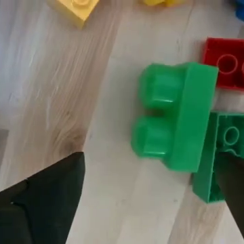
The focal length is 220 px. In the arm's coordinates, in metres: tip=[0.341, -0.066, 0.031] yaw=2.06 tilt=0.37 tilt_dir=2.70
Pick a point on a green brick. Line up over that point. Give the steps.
Green brick: at (176, 116)
Spot straight below the gripper: (138, 150)
Gap right in the image ~ 0.019 m
Gap up in the image ~ 0.021 m
Image right, in the arm's axes = (cos(yaw), sin(yaw)) = (cos(2.06), sin(2.06)) = (-0.470, 0.883)
Image up, in the arm's axes = (-sin(yaw), cos(yaw)) = (-0.883, -0.470)
Move = gap right * image right + gap up * image up = 0.019 * (-0.470, 0.883) + 0.021 * (-0.883, -0.470) = (-0.027, 0.007) m
Target = tip + move = (0.341, -0.066) + (-0.027, 0.007) = (0.314, -0.059) m
Length of the move = sqrt((-0.027)**2 + 0.007**2) = 0.028 m
Lined up to begin with (within 0.02 m)? 0.028 >= 0.02, so no
